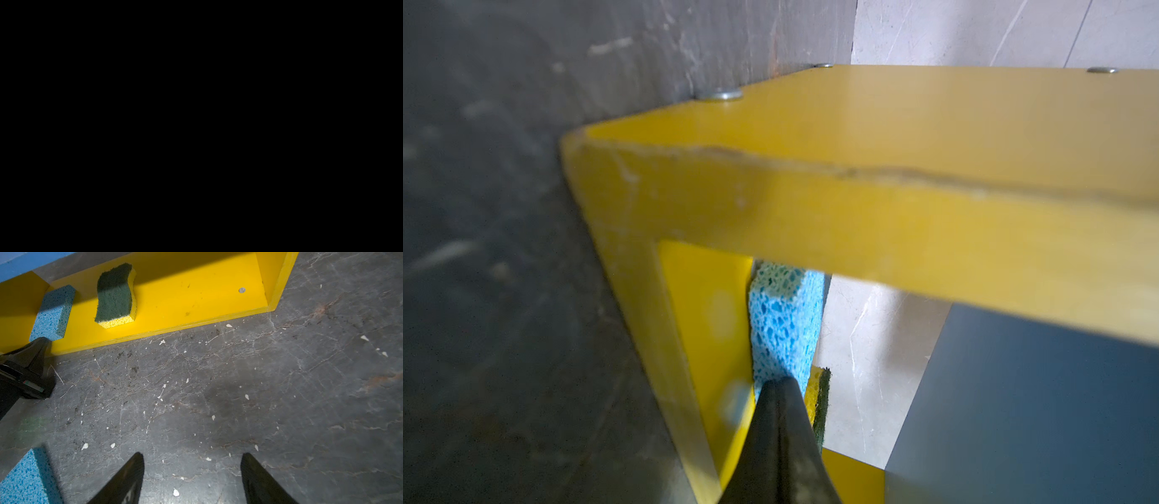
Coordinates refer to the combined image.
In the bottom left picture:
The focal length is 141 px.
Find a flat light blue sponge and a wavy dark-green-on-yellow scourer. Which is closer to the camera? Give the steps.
Flat light blue sponge: pixel (53, 311), depth ≈ 30.0 cm
Wavy dark-green-on-yellow scourer: pixel (115, 295), depth ≈ 24.7 cm
Compare the depths: 24.7 < 30.0
Closer: wavy dark-green-on-yellow scourer
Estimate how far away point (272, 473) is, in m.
0.157
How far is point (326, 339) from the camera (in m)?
0.180
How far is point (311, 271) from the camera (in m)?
0.209
